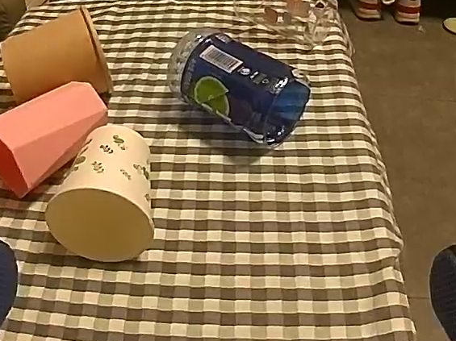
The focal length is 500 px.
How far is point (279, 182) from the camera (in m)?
0.385
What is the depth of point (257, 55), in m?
0.406
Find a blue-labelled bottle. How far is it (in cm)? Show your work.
Pixel: (219, 73)
Opposite edges: (175, 47), (299, 119)
Apparent size = sqrt((299 - 175)**2 + (119 - 47)**2) = 143 px
Actual size ~ 12.1 cm
Distance from the camera = focal length * actual size / apparent size = 500 * 12.1 / 143 = 42.3 cm
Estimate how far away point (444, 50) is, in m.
1.435
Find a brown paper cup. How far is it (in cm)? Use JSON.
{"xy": [62, 51], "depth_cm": 41.5}
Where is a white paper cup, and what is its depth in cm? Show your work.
Pixel: (98, 212)
Opposite edges: (52, 197), (148, 190)
Apparent size = sqrt((148 - 52)**2 + (197 - 190)**2) = 96 px
Actual size ~ 6.3 cm
Distance from the camera = focal length * actual size / apparent size = 500 * 6.3 / 96 = 32.8 cm
